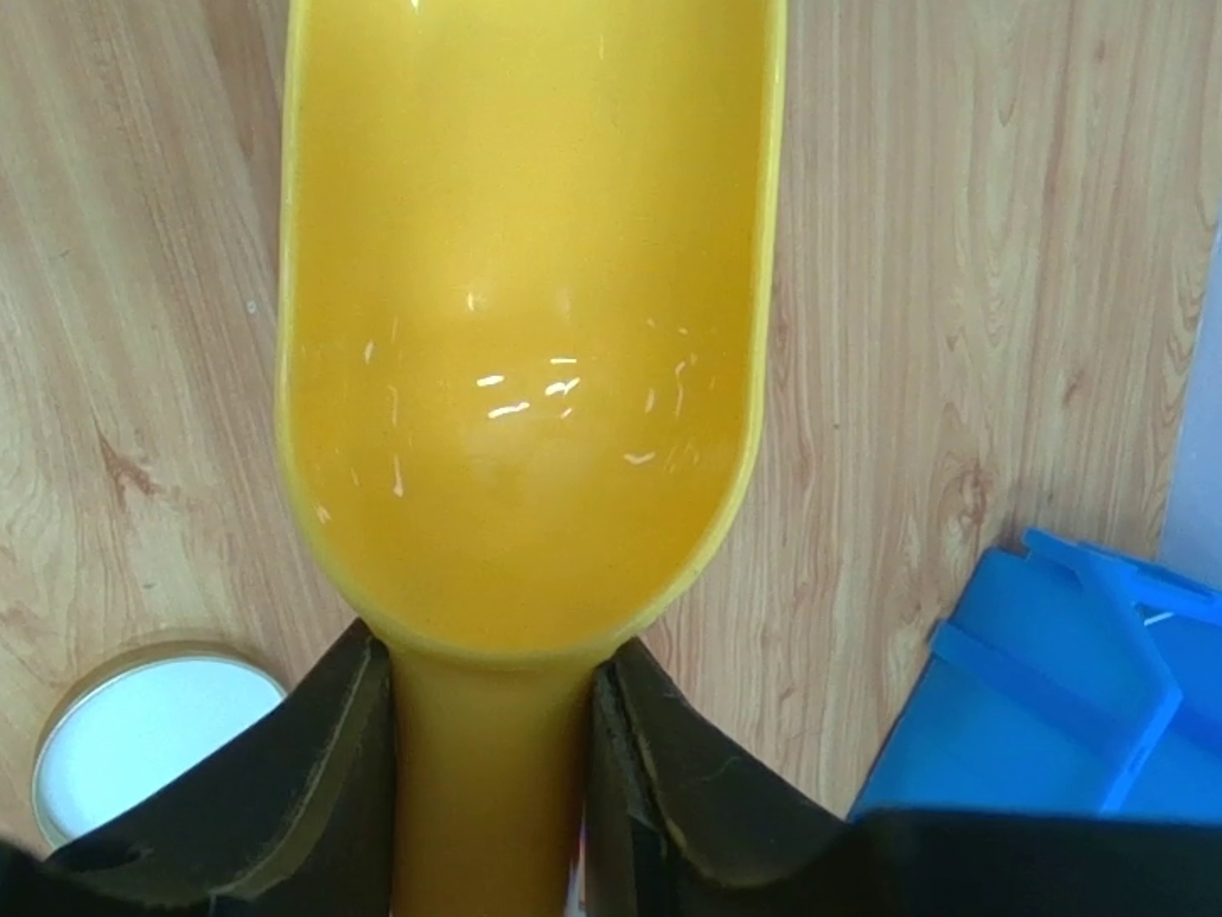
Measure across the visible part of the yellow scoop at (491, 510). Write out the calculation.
True size ≈ 5.0 cm
Endpoints: (294, 506), (730, 517)
Apparent size = √((730 - 294)² + (517 - 506)²) = 436 px
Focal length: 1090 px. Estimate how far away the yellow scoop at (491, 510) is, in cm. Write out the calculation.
Distance from the camera = focal length · true size / apparent size = 1090 · 5.0 / 436 = 12.5 cm
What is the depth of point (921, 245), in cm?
42.4
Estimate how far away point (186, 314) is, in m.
0.305
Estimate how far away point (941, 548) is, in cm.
50.5
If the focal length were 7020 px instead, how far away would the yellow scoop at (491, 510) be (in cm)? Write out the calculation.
Distance from the camera = focal length · true size / apparent size = 7020 · 5.0 / 436 = 80.5 cm
